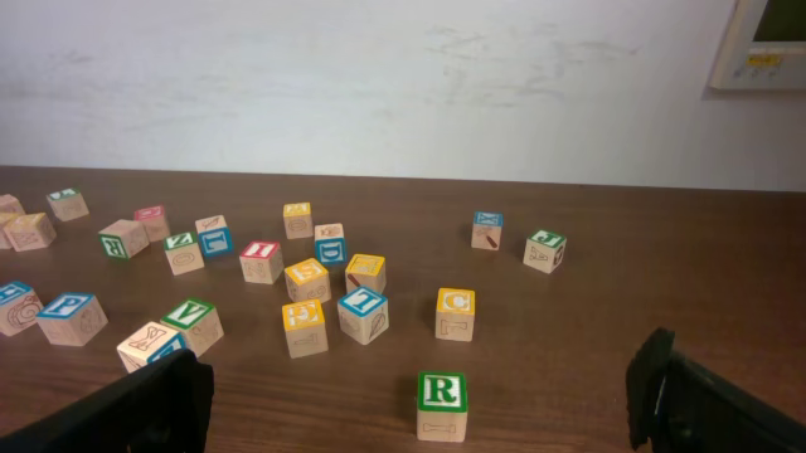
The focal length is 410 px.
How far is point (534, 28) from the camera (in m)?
0.517
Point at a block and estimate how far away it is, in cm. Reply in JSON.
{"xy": [71, 320], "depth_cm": 32.2}
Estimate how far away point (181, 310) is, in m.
0.327
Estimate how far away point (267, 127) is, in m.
0.621
